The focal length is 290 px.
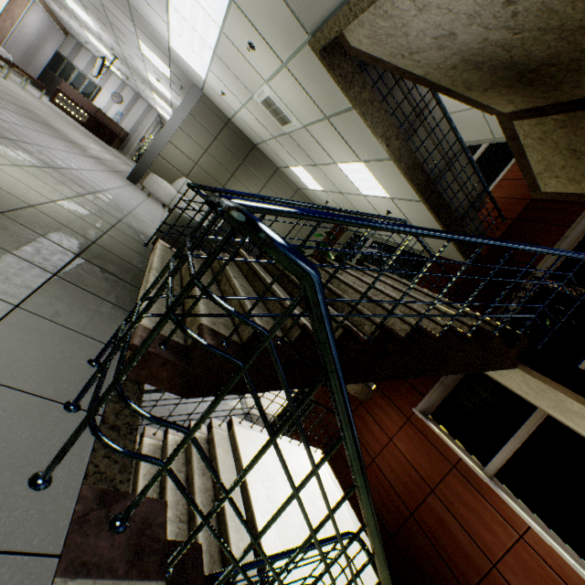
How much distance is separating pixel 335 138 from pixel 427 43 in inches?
87.3

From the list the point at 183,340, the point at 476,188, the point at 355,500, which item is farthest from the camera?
the point at 476,188

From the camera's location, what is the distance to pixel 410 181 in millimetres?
4672

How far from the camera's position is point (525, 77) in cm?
355

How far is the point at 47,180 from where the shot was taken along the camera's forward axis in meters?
3.30

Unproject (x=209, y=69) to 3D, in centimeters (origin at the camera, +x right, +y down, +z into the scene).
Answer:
(-188, -505, 664)

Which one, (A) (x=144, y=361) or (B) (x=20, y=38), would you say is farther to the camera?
(B) (x=20, y=38)

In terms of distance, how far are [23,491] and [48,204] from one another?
9.22 ft

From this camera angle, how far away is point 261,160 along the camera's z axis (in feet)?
31.2

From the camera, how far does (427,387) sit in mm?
5410

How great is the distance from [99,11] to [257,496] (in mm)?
12857

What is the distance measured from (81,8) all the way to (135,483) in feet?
45.4

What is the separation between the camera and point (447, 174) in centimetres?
529

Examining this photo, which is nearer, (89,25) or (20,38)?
(89,25)

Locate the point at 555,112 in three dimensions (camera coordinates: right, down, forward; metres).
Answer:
(3.80, -2.60, 4.23)

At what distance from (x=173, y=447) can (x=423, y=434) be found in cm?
410

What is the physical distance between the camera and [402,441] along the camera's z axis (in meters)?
5.21

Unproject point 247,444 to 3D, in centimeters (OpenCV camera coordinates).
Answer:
(-74, 247, 475)

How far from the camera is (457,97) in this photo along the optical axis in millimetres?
4438

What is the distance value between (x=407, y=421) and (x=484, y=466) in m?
1.27

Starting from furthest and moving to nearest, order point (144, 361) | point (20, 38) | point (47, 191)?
point (20, 38)
point (47, 191)
point (144, 361)

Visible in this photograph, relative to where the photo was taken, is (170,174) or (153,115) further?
(153,115)

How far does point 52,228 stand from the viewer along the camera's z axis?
2.35 meters
